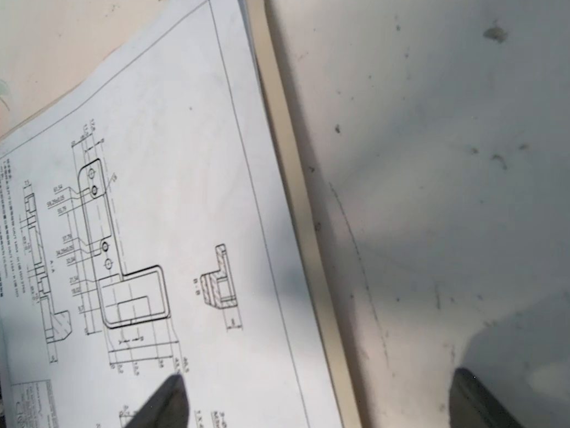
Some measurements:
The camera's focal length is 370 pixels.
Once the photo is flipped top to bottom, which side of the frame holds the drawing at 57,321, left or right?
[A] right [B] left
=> [B] left
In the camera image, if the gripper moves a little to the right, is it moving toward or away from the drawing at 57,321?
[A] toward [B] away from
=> [B] away from
